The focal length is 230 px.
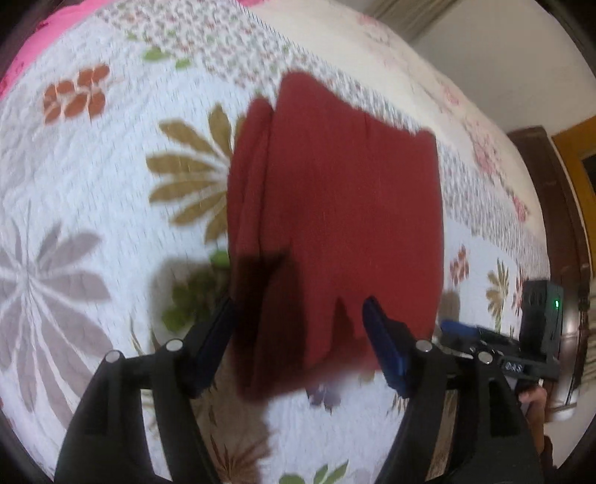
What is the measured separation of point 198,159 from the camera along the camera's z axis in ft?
0.57

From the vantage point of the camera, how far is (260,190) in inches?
6.82

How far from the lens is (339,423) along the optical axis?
0.610 feet

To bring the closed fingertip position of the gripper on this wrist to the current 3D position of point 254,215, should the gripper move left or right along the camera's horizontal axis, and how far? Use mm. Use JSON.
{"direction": "left", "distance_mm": 33}

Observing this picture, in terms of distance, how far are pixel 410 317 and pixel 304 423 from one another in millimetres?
152

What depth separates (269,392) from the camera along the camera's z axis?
0.16 m

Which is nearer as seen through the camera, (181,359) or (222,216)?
(181,359)

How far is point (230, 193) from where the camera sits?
17.4cm

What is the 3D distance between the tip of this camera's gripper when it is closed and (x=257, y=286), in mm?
45

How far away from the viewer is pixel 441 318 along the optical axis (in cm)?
28.3

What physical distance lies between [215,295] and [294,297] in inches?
2.37

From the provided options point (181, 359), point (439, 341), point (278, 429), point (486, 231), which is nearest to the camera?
point (181, 359)

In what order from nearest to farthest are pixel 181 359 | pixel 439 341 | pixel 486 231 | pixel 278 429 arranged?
1. pixel 181 359
2. pixel 278 429
3. pixel 439 341
4. pixel 486 231

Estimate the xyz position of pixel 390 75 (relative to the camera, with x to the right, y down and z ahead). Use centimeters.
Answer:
(21.0, -39.1, 38.6)

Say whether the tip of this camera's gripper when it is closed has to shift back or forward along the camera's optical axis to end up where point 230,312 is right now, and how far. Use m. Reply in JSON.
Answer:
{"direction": "back", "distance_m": 0.024}

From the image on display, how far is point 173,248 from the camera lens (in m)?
0.15

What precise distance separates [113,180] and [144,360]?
0.15 metres

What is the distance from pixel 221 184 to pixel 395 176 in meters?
0.18

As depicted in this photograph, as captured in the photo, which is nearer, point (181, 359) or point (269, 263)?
point (181, 359)

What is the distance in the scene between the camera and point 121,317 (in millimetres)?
121

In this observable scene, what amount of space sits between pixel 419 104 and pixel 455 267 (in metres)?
0.36

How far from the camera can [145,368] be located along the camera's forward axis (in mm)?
62

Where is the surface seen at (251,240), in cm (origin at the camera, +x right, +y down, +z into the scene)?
(-3.5, -0.4, 16.6)

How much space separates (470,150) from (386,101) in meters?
0.39

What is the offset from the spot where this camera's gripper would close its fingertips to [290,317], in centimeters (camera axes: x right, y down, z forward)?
(-0.6, 2.0, 3.7)

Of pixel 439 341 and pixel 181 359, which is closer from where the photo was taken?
pixel 181 359

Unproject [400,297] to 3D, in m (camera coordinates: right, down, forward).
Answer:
(0.099, 0.051, 0.205)
